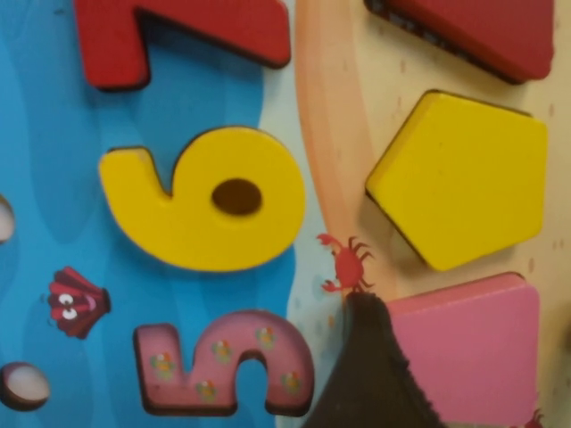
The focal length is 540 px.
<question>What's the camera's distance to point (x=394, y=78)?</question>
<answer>0.108 m.</answer>
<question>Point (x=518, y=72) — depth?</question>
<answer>0.104 m.</answer>
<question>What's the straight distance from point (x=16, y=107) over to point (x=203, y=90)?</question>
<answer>0.037 m.</answer>
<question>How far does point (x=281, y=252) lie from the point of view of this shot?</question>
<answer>0.109 m.</answer>
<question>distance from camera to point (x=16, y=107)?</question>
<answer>0.108 m.</answer>
